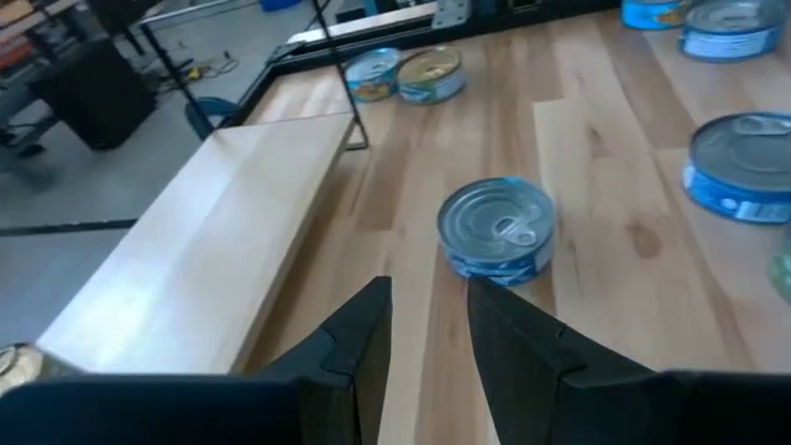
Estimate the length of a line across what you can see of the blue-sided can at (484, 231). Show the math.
Real size ≈ 8.1 cm
Endpoints: (438, 231), (553, 231)
Apparent size = 553 − 438 = 115 px
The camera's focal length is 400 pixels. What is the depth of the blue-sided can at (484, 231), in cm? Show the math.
Distance = focal length × real size ÷ apparent size = 400 × 8.1 ÷ 115 = 28.2 cm
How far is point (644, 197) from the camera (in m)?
0.311
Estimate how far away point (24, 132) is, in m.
2.873
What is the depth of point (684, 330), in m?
0.237
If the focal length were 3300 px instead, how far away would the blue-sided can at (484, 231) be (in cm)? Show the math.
Distance = focal length × real size ÷ apparent size = 3300 × 8.1 ÷ 115 = 232.4 cm
